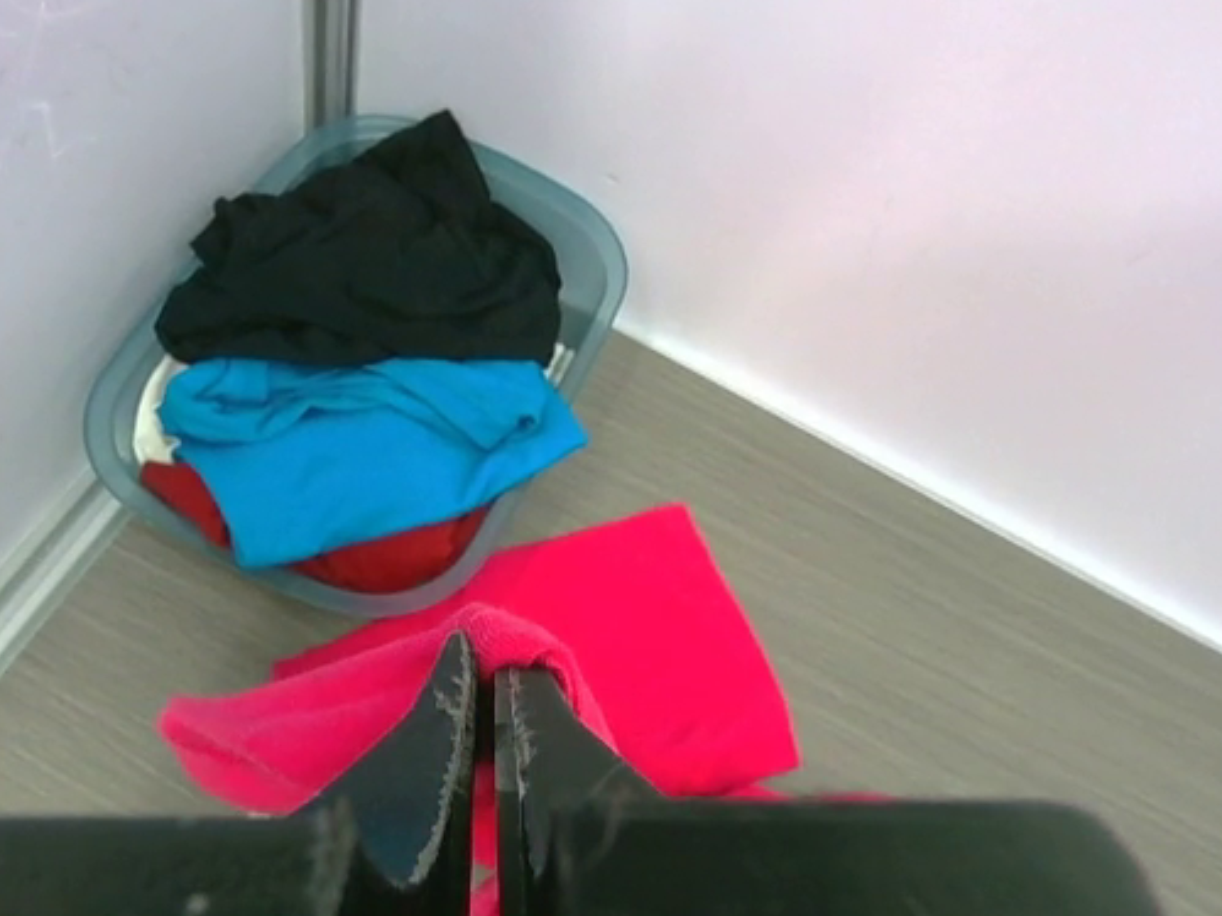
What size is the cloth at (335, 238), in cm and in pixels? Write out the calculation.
Physical size ≈ 24.1 cm
Edges: (197, 238), (542, 238)
Size in pixels = 542 − 197 = 345 px
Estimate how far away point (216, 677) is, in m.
0.569
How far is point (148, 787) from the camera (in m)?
0.537
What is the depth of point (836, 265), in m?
0.621
